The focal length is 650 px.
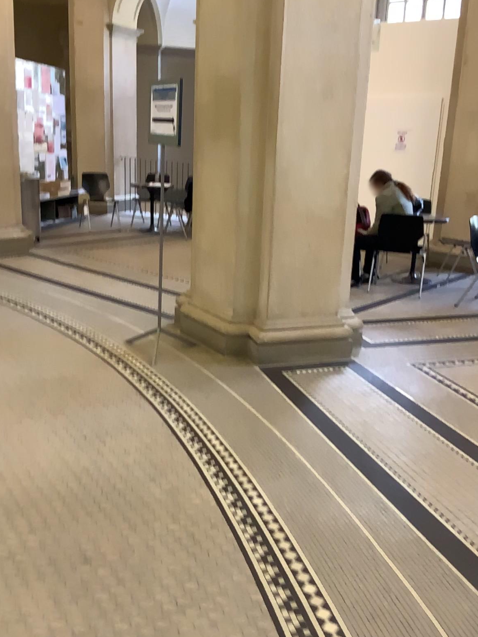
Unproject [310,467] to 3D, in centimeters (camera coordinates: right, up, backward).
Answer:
(34, -70, -311)

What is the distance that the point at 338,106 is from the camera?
4209mm

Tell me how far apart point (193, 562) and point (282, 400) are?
1.62 meters

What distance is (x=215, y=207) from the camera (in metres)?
4.62

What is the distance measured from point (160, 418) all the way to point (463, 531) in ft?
5.43

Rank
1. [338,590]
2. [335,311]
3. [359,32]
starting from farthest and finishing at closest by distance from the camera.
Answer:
[335,311]
[359,32]
[338,590]

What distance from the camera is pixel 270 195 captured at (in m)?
4.32

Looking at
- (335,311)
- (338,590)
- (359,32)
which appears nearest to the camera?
(338,590)

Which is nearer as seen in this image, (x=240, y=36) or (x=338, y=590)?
(x=338, y=590)

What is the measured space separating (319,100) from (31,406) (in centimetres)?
254

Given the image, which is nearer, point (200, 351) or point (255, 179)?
point (255, 179)

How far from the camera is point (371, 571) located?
237 centimetres

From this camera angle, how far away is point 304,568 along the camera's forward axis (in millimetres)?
2370

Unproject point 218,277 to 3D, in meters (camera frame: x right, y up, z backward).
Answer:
(-0.15, 0.29, -4.69)

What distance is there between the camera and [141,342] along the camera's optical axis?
476 centimetres

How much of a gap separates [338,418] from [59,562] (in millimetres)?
1789

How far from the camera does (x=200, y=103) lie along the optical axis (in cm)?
454

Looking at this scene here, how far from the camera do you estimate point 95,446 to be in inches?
127

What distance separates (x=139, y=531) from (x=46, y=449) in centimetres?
84

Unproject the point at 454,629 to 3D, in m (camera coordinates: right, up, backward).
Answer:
(0.69, -1.00, -2.11)

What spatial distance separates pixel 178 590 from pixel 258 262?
2608 mm

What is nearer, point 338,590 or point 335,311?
point 338,590

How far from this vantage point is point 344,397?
3.97 metres
